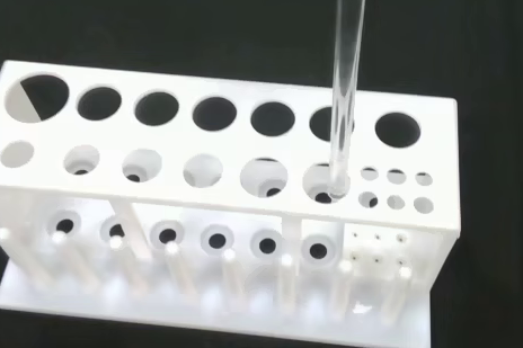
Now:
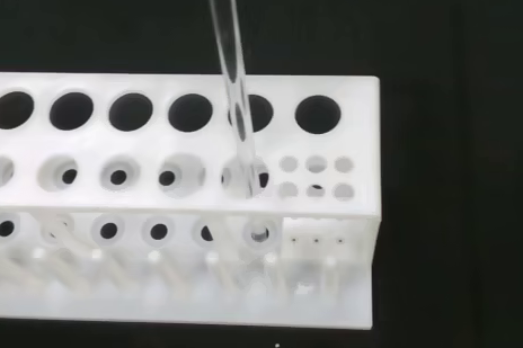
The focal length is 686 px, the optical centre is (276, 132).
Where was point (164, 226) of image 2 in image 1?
[222, 237]
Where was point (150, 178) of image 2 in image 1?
[233, 177]
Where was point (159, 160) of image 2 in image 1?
[242, 161]
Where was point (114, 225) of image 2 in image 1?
[173, 231]
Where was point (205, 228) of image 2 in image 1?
[267, 239]
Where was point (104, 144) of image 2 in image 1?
[188, 142]
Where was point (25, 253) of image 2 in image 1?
[86, 250]
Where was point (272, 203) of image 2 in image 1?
[352, 210]
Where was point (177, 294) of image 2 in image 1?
[234, 303]
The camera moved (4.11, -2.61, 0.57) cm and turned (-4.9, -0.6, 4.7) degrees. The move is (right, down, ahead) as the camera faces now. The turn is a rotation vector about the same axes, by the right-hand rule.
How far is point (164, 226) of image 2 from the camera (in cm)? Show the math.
Match in image 1: (222, 237)
Lens distortion: small
Corrected for the turn = (222, 237) rotated by (4.9, 0.6, -4.7) degrees = (236, 181)
Disparity in x = 236 − 164 = 72 px
Pixels from centre = 236 − 276 = -40 px
Depth = (focal length × move right − pixels from centre × move ahead) / disparity = (686 × 4.11 − (-40) × 0.57) / 72 = (2819.46 − (-22.8)) / 72 = 2842.26 / 72 = 39.5 cm
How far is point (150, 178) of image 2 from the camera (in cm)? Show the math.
Match in image 1: (233, 177)
Lens distortion: small
Corrected for the turn = (233, 177) rotated by (4.9, 0.6, -4.7) degrees = (242, 121)
Disparity in x = 242 − 150 = 92 px
Pixels from centre = 242 − 276 = -34 px
Depth = (focal length × move right − pixels from centre × move ahead) / disparity = (686 × 4.11 − (-34) × 0.57) / 92 = (2819.46 − (-19.38)) / 92 = 2838.84 / 92 = 30.9 cm
